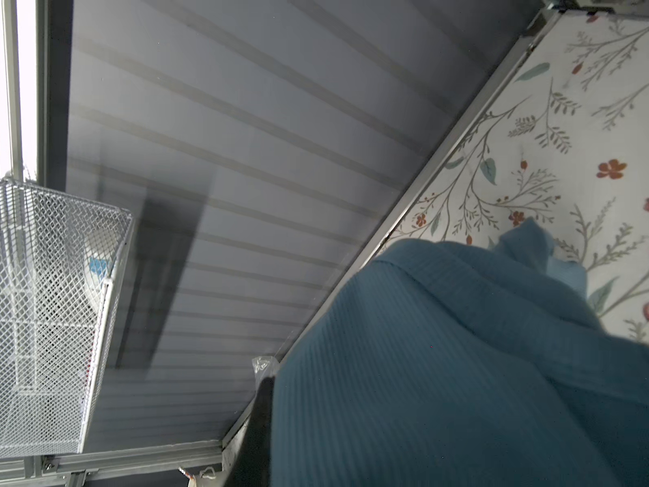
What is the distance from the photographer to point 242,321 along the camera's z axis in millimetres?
511

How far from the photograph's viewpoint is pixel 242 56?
0.864ft

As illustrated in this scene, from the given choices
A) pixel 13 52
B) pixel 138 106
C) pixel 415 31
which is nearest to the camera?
pixel 13 52

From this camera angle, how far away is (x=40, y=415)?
31.3 cm

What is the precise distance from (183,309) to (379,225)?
1.174 ft

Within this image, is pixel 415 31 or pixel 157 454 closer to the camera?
pixel 415 31

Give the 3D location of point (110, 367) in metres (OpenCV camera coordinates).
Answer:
(-0.412, 0.223, 0.477)

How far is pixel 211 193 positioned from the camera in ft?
1.106

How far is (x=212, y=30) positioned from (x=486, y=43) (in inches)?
12.01

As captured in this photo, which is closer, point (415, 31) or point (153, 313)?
point (415, 31)

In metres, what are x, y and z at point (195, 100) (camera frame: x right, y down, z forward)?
(-0.137, -0.141, 0.270)

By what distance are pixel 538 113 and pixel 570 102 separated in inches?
0.90

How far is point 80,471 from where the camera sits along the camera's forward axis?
0.629 meters

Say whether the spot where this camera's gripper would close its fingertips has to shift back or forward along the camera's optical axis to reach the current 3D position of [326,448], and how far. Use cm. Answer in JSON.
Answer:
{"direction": "back", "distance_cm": 3.0}

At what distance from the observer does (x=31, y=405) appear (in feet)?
0.973

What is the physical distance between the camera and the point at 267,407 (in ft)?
0.250

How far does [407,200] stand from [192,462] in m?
0.918

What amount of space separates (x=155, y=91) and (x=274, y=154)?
0.454 ft

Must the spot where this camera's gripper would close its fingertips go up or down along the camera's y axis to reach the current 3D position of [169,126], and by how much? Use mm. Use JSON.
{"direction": "up", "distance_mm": 168}

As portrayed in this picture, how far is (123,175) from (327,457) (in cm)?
34.6

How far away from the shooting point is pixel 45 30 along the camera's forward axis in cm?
19.3

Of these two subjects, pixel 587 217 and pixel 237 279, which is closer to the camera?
pixel 587 217

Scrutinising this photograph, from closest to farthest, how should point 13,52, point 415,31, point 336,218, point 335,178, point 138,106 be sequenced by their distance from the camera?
1. point 13,52
2. point 138,106
3. point 415,31
4. point 335,178
5. point 336,218

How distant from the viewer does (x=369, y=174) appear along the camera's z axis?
39.5 centimetres

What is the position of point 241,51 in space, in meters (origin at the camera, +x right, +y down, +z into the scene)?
(-0.084, -0.179, 0.260)

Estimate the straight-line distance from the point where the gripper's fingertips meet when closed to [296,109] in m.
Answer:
0.287

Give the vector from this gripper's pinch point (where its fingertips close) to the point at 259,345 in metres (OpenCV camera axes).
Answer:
(-0.131, 0.156, 0.484)
